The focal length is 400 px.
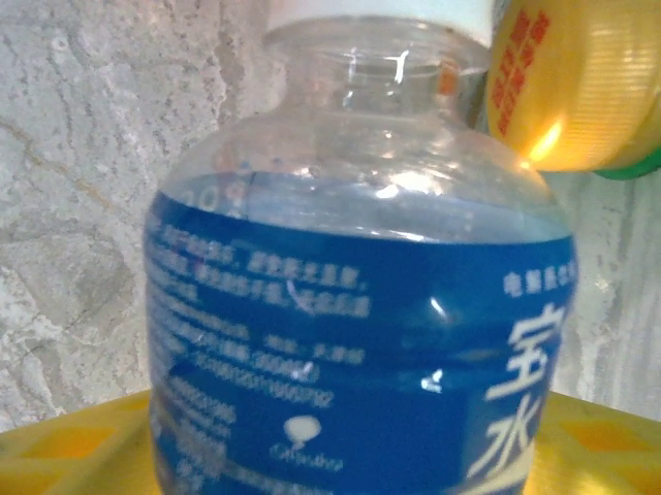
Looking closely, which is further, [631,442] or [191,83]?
[191,83]

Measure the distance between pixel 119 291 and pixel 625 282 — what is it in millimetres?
132

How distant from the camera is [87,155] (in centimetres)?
9.4

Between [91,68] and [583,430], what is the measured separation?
0.403 ft

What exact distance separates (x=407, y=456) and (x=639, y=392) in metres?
0.11

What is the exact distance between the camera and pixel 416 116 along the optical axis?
6.3 centimetres

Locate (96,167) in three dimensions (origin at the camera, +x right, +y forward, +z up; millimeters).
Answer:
(-56, 95, 19)

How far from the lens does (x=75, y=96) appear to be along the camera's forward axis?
0.297 feet

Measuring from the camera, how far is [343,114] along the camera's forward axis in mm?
62

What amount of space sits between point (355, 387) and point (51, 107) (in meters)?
0.10

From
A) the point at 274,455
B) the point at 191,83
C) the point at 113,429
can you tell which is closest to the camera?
the point at 274,455

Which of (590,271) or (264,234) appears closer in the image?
(264,234)

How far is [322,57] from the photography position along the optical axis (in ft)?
0.20

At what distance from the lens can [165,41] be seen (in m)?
0.09

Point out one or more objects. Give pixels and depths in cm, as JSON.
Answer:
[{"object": "blue-label bottle", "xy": [362, 341], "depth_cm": 4.1}, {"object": "yellow-orange bottle", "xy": [578, 84], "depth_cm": 5.4}]

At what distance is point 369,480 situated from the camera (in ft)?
0.14

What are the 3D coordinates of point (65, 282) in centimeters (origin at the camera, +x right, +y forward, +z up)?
(-6.9, 10.3, -0.9)

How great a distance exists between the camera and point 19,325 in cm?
10.7
